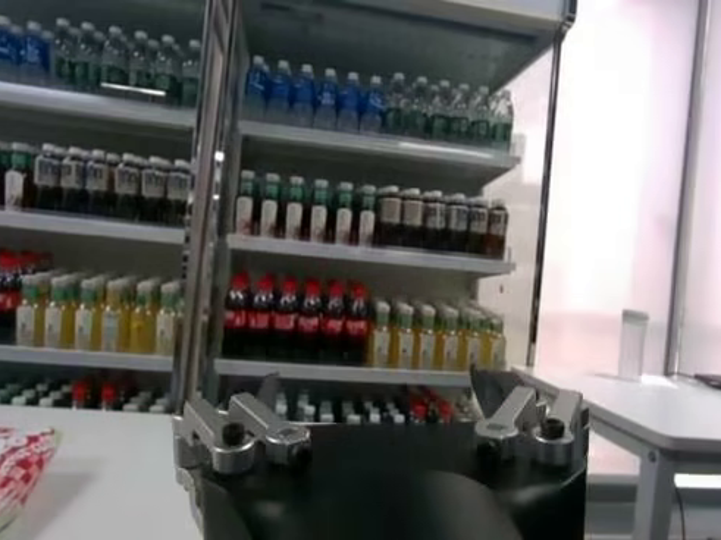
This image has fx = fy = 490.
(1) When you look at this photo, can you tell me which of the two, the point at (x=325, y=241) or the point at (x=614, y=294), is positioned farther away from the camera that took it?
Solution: point at (x=614, y=294)
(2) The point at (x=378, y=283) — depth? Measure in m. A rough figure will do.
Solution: 1.8
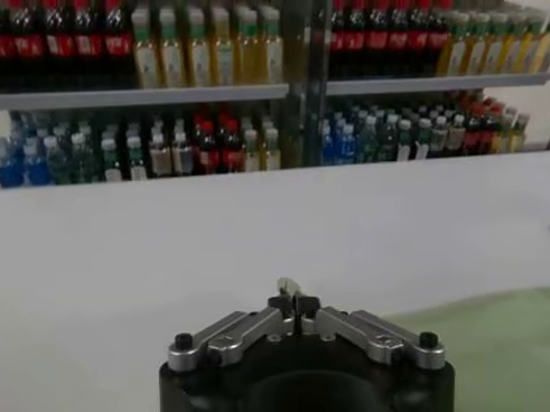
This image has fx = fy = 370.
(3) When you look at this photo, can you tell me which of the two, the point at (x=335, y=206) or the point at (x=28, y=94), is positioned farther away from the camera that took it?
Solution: point at (x=28, y=94)
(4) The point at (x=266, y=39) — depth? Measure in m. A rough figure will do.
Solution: 1.1
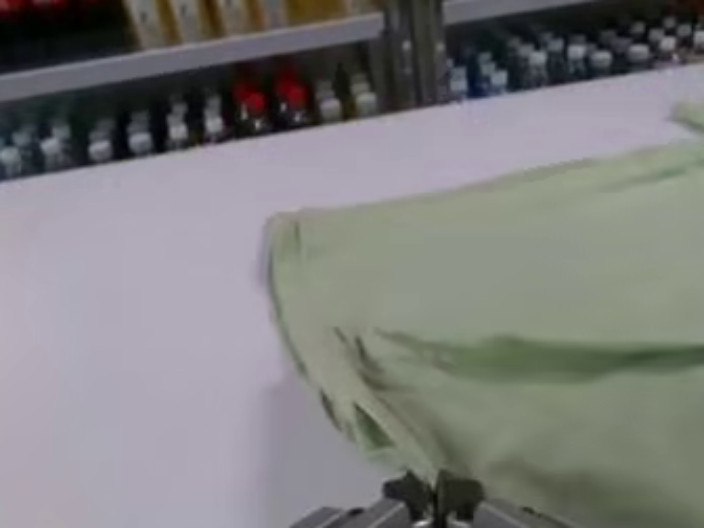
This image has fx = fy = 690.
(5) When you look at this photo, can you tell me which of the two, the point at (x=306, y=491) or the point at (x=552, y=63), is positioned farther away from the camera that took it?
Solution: point at (x=552, y=63)
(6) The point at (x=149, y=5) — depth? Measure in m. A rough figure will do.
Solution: 1.2
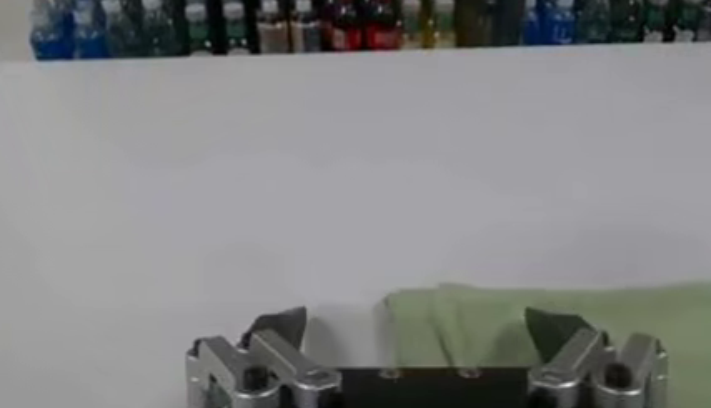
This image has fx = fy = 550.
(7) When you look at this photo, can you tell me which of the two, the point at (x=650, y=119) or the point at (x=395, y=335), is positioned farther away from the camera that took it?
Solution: point at (x=650, y=119)
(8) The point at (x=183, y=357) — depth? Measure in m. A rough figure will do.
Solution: 0.2
